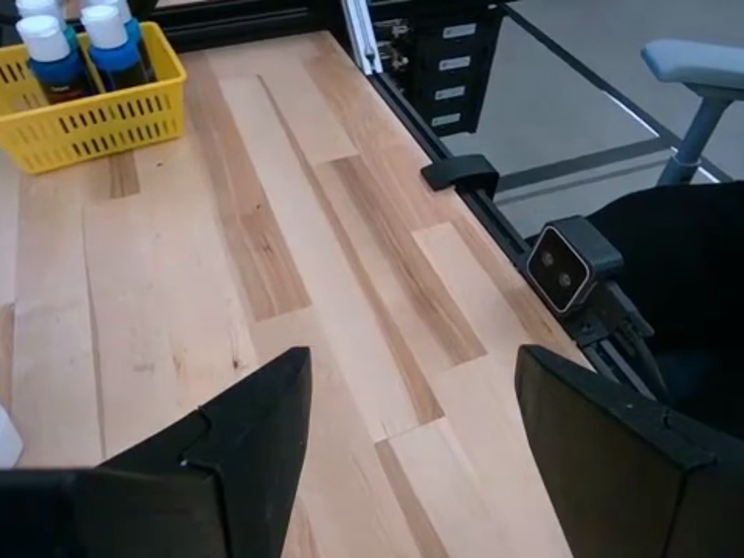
1. how far is the bottle seen at <58, 68> in front of gripper along the direction its pointing
29.9 cm
2. Do the fingers need to come up or go down in the wrist cam's view to aim at the white cap seen at <37, 28>?
up
3. How far from the camera would you say the yellow basket seen at <51, 137> is?
37.8 cm
4. How far does the white cap seen at <37, 28> sit to either side of the jaws?
left by 25.1 cm
